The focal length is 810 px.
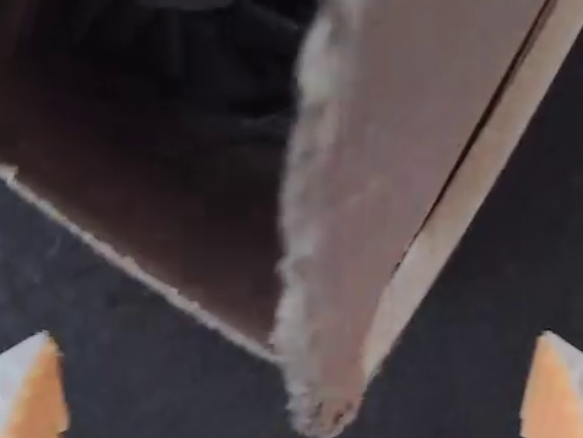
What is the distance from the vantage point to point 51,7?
221mm

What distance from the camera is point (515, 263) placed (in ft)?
0.69

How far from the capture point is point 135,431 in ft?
0.82

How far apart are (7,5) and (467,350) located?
0.588ft

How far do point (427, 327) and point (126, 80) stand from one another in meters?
0.11

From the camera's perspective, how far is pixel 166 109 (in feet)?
0.73

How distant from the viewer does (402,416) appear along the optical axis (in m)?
0.23

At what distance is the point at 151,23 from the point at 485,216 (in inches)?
4.20

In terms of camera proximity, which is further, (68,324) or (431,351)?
(68,324)

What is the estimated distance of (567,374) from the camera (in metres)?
0.12

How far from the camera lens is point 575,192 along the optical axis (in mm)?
205

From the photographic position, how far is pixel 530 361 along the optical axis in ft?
0.70

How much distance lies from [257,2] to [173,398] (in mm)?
124

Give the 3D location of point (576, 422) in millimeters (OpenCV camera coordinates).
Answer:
(44, 31, 112)

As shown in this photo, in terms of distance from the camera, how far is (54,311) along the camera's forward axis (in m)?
0.26

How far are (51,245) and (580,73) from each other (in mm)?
172

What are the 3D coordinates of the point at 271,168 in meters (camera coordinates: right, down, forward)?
(-0.005, -0.014, 0.218)

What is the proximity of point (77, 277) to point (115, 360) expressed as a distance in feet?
0.10

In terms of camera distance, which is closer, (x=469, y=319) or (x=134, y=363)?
(x=469, y=319)

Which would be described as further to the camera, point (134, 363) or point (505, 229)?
point (134, 363)

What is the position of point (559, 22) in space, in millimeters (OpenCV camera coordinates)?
(45, -33, 124)
